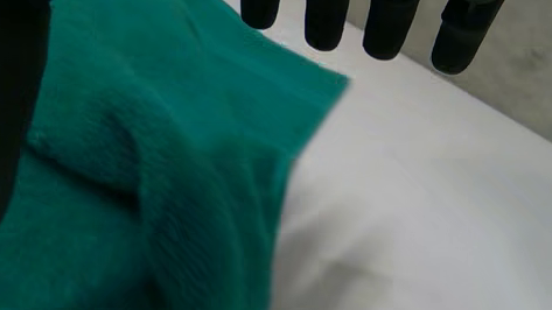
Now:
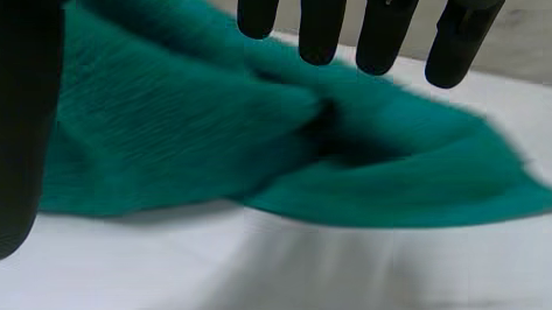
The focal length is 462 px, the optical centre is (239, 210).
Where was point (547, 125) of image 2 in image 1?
[512, 165]
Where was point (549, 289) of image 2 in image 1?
[424, 282]
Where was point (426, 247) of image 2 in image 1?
[344, 221]
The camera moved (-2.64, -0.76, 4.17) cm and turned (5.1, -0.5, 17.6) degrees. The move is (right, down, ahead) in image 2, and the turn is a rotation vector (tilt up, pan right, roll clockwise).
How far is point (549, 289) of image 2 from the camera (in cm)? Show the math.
Match in image 1: (424, 282)
Lens distortion: small
With the camera's turn undone = (424, 282) rotated by (-5.1, 0.5, -17.6) degrees = (451, 263)
Shift in x = 451 - 549 = -98 px
Pixels from centre = 451 - 239 = 212 px
Depth = (focal length × move right - pixels from centre × move ahead) / shift = (462 × (-2.64) - 212 × 4.17) / (-98) = (-1219.68 - 884.04) / (-98) = -2103.72 / (-98) = 21.5 cm
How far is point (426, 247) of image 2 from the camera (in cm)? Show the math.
Match in image 1: (344, 221)
Lens distortion: small
With the camera's turn undone = (344, 221) rotated by (-5.1, 0.5, -17.6) degrees = (353, 229)
Shift in x = 353 - 426 = -73 px
Pixels from centre = 353 - 239 = 114 px
Depth = (focal length × move right - pixels from centre × move ahead) / shift = (462 × (-2.64) - 114 × 4.17) / (-73) = (-1219.68 - 475.38) / (-73) = -1695.06 / (-73) = 23.2 cm
